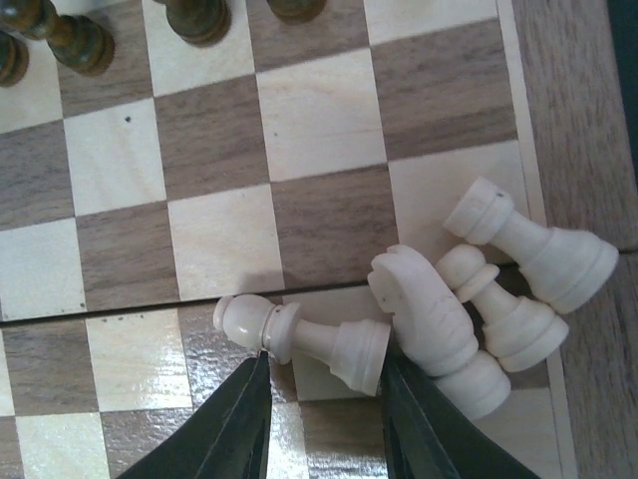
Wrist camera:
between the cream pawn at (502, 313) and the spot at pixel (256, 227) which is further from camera the spot at pixel (256, 227)
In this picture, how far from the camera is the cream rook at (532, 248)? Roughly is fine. roughly 8 centimetres
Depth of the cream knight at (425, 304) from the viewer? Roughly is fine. roughly 8 centimetres
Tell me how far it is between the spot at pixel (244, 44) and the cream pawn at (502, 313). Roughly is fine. roughly 9 centimetres
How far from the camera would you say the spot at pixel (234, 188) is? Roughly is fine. roughly 10 centimetres
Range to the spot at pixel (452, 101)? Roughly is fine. roughly 9 centimetres
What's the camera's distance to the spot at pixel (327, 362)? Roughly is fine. roughly 9 centimetres
